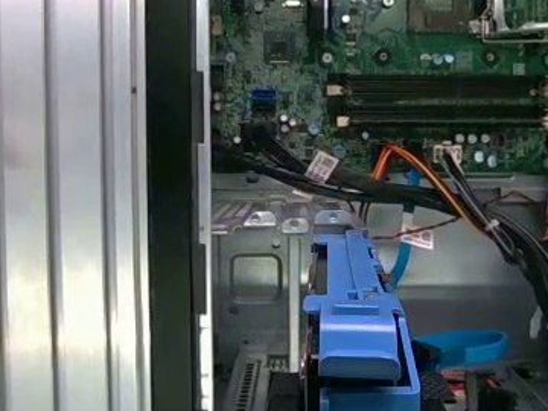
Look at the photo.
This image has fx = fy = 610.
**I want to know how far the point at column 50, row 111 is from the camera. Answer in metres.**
0.44 metres

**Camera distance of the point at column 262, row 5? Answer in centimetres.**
40 centimetres

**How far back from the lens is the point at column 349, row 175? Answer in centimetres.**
35 centimetres

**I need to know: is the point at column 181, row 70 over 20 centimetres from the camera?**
yes

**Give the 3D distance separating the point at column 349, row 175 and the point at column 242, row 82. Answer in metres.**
0.11 metres

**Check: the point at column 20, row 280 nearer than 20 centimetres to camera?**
no

